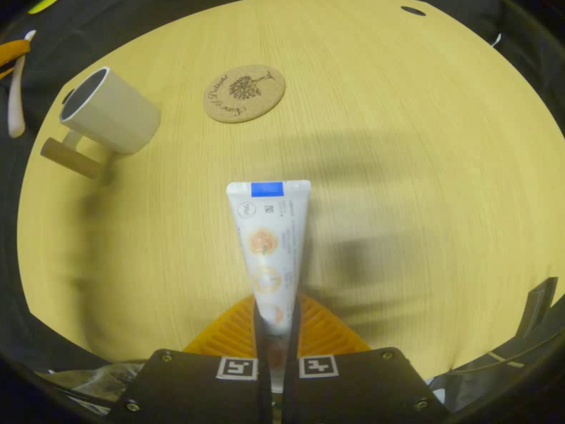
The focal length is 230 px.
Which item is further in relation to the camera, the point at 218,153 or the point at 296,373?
the point at 218,153

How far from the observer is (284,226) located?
113mm

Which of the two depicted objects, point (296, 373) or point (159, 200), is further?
point (159, 200)

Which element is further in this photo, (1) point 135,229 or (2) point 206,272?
(1) point 135,229

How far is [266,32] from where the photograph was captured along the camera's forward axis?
0.247m

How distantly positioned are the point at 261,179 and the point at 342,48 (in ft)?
0.750

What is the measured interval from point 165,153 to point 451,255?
0.307 meters

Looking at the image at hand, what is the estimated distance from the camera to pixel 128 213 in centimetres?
21.7

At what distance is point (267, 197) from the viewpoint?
0.370 feet

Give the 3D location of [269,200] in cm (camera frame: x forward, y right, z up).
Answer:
(11.3, -0.6, 0.6)

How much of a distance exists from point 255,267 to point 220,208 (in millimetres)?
100

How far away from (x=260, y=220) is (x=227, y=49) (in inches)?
12.43

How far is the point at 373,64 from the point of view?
203mm

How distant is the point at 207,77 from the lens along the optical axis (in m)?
0.239

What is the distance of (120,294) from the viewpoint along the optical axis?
7.91 inches

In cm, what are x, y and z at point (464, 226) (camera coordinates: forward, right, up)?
(15.7, 16.4, -1.7)

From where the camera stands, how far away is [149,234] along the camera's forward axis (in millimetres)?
207
